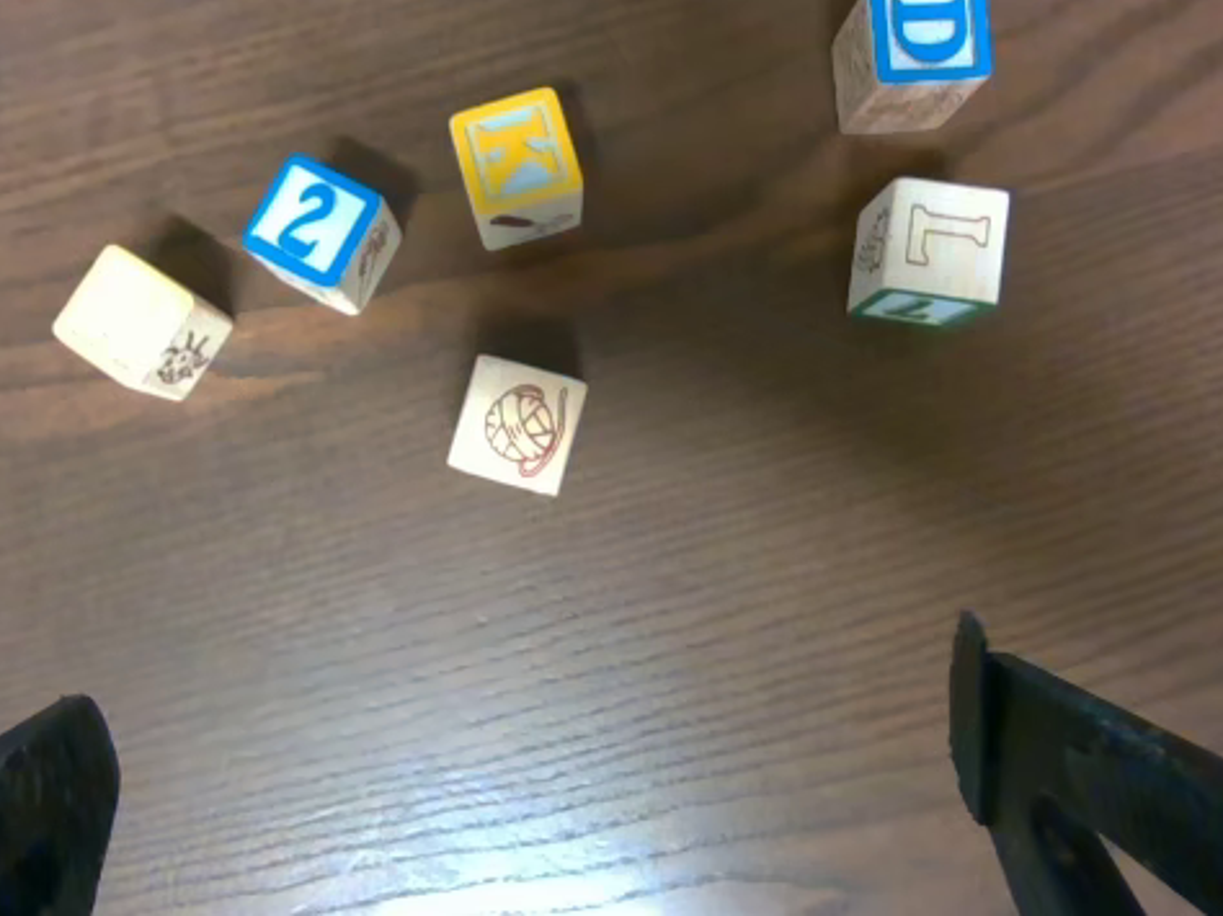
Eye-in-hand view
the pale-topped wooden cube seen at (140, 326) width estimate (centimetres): 4.0
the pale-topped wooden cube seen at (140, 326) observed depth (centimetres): 22.5
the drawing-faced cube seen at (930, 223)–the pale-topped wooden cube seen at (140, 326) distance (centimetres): 21.2
